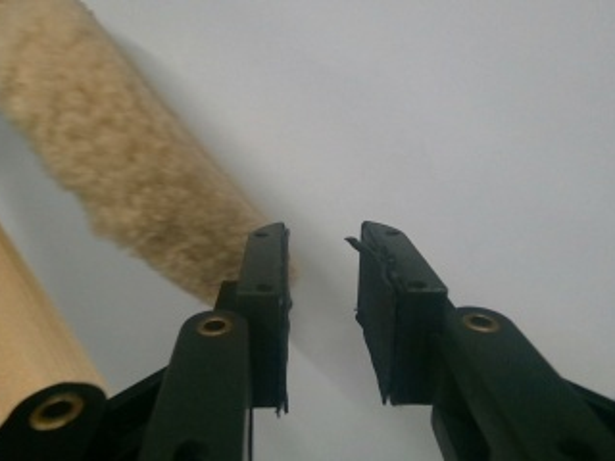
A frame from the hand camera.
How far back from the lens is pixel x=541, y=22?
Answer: 295 millimeters
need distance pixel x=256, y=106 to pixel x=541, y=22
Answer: 206 millimeters
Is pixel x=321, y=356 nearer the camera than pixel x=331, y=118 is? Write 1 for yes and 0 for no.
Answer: 1
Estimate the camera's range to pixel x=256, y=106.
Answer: 270 millimeters
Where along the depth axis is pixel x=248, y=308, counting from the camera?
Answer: 75 millimeters
